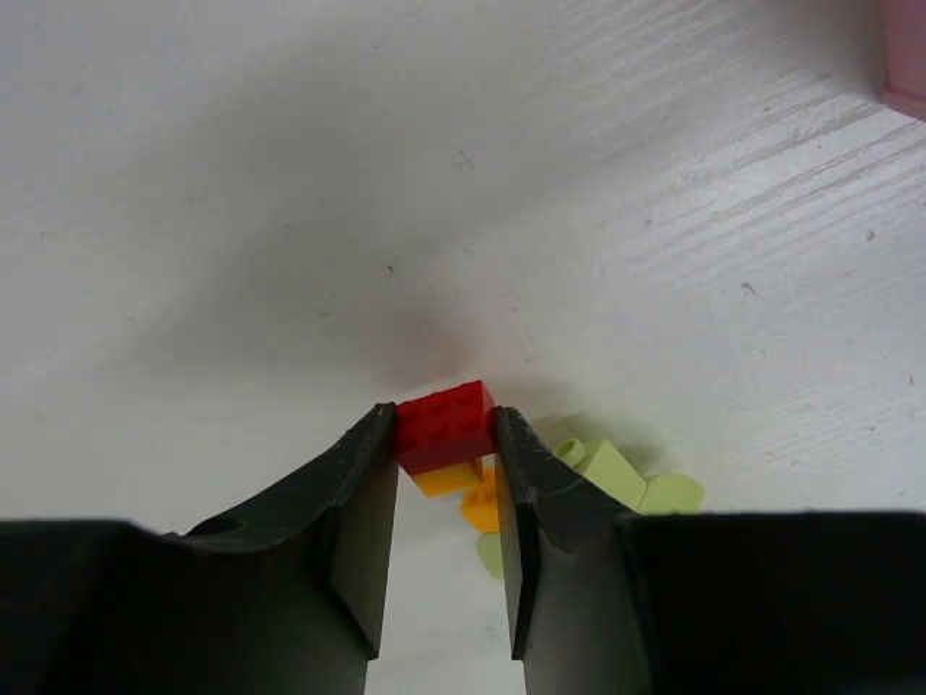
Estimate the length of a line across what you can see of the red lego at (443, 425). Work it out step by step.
Actual size ≈ 1.7 cm
Opposite edges: (435, 394), (453, 463)
Size in the image = √((453 - 435)² + (463 - 394)²) = 71 px
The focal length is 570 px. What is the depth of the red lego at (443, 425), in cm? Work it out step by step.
Distance = focal length × actual size / size in the image = 570 × 1.7 / 71 = 13.6 cm
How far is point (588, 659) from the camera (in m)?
0.04
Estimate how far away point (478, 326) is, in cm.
15.7
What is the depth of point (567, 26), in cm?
11.6
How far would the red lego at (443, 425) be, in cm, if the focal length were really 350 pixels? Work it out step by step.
Distance = focal length × actual size / size in the image = 350 × 1.7 / 71 = 8.4 cm
